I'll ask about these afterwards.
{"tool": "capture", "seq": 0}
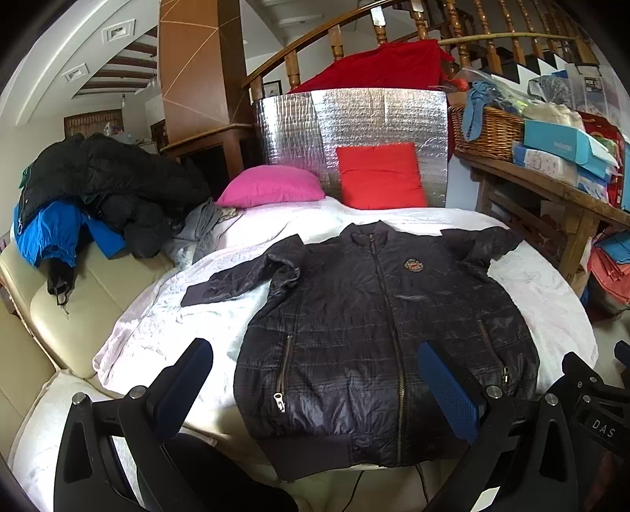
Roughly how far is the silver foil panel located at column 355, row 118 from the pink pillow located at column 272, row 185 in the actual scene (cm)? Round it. roughly 64 centimeters
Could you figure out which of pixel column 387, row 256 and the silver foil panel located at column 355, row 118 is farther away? the silver foil panel located at column 355, row 118
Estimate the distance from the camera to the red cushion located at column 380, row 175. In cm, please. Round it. roughly 105 centimeters
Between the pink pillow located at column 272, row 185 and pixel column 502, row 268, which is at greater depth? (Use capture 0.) the pink pillow located at column 272, row 185
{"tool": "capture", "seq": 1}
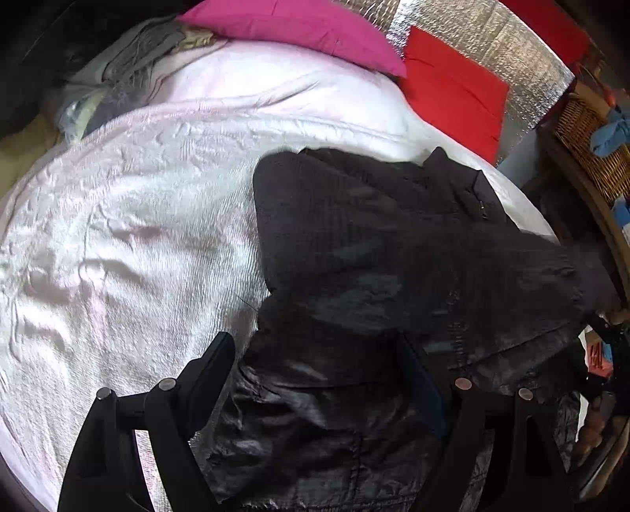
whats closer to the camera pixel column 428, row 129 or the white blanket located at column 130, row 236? the white blanket located at column 130, row 236
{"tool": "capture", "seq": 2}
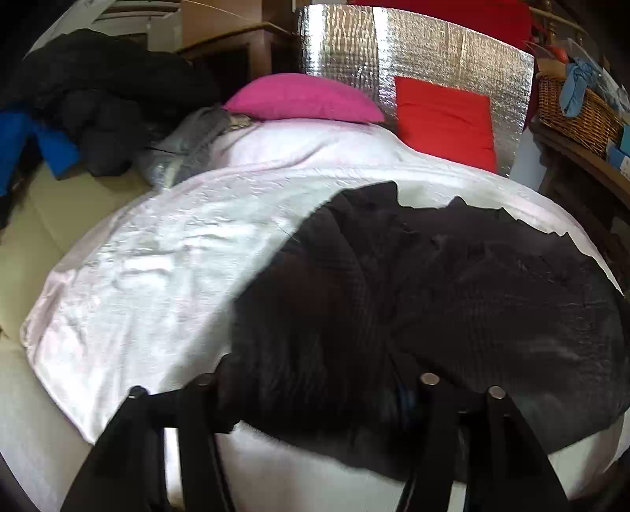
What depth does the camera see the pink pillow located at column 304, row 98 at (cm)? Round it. roughly 48 centimeters
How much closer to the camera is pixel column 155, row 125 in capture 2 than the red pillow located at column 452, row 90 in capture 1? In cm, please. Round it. 9 centimeters
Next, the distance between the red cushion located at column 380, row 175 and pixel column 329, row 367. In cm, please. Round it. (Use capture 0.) roughly 98 centimeters
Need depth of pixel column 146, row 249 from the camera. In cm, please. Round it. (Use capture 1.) roughly 15 centimeters
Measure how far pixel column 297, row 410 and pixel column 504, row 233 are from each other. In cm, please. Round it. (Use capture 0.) roughly 74 centimeters
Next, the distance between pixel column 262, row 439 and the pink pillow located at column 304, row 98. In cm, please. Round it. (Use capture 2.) roughly 64 centimeters
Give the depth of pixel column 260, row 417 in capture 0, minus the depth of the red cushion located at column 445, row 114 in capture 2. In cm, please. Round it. -35 centimeters
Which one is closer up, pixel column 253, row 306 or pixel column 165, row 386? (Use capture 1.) pixel column 165, row 386
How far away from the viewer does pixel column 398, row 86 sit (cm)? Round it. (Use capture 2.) roughly 70 centimeters
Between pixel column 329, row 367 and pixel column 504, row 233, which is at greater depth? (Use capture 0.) pixel column 504, row 233
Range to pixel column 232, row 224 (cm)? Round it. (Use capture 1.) roughly 19 centimeters
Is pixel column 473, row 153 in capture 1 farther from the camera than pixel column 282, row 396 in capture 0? yes
